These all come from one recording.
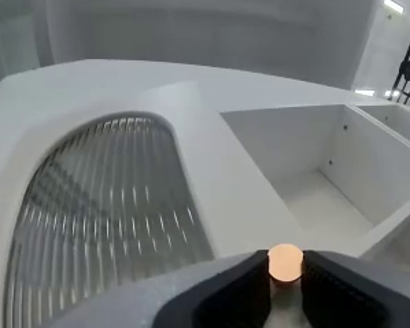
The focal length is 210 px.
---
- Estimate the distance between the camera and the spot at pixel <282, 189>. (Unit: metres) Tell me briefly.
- 0.54 m or so.
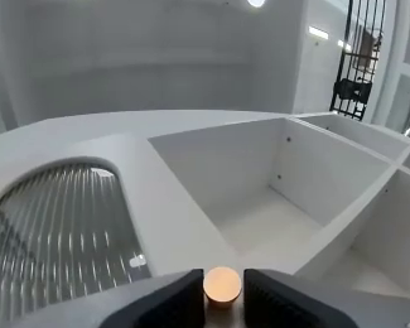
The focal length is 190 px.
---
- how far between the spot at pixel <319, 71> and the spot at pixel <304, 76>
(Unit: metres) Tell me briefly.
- Around 0.61 m, point to point.
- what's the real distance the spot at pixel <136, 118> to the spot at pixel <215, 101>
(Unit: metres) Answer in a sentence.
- That's roughly 3.82 m.
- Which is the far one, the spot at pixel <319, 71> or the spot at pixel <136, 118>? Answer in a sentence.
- The spot at pixel <319, 71> is the farther one.
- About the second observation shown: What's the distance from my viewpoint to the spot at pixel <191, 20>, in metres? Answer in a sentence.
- I'd estimate 3.82 m.
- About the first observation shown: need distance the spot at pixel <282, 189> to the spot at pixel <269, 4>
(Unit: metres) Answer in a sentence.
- That's roughly 4.72 m.
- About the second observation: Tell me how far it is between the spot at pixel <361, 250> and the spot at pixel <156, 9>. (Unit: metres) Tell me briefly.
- Looks like 4.91 m.
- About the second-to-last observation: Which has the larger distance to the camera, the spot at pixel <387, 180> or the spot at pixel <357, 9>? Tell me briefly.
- Farther: the spot at pixel <357, 9>
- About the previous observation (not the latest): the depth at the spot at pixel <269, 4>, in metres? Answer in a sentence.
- It's roughly 3.59 m from the lens.
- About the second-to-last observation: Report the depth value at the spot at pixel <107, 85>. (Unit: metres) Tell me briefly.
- Close to 1.22 m.
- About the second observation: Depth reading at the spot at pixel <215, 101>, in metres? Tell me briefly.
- Somewhere near 4.97 m.
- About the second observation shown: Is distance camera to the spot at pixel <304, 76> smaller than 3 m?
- No
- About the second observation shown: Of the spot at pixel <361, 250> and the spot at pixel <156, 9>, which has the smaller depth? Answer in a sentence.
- I'd say the spot at pixel <361, 250>.
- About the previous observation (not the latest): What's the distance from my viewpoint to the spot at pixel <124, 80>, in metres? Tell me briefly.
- 1.31 m from the camera.
